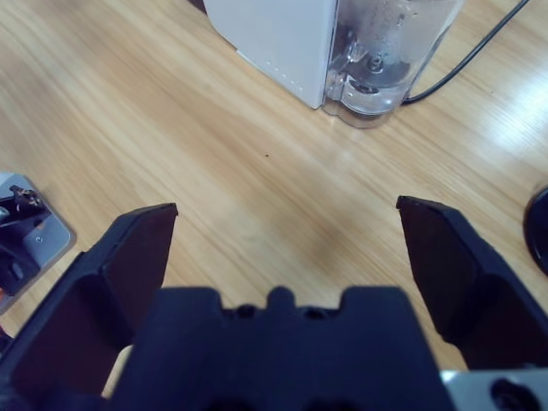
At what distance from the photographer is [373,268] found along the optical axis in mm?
267

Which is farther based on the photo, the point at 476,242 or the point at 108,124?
the point at 108,124

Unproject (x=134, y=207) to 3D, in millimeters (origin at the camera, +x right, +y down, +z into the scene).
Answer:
(-144, 3, 301)

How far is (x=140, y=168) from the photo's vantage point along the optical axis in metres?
0.315

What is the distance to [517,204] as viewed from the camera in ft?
0.912

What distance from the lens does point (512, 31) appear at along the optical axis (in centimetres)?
34.2

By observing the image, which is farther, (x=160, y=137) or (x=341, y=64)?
(x=160, y=137)

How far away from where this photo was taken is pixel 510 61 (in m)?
0.329

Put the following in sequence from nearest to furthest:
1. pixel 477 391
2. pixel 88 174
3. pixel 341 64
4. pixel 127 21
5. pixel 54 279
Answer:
pixel 477 391 → pixel 341 64 → pixel 54 279 → pixel 88 174 → pixel 127 21

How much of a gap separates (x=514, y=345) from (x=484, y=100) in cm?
34.0

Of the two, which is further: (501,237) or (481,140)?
(481,140)

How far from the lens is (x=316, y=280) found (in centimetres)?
26.7

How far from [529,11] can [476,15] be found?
2.80 inches

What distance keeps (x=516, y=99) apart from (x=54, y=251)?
50.8 cm

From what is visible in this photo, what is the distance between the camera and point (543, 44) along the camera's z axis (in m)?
0.334

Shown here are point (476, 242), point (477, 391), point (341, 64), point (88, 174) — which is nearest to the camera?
point (477, 391)

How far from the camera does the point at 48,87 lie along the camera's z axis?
357 millimetres

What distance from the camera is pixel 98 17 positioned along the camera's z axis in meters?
0.387

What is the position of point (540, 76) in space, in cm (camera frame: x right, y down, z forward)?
(30.3, -14.7, 32.1)

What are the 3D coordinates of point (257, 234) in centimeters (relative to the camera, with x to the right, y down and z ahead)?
(-1.6, 2.8, 28.5)

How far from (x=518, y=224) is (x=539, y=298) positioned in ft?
0.229

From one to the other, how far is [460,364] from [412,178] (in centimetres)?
17.1

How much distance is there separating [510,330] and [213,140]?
0.984 ft
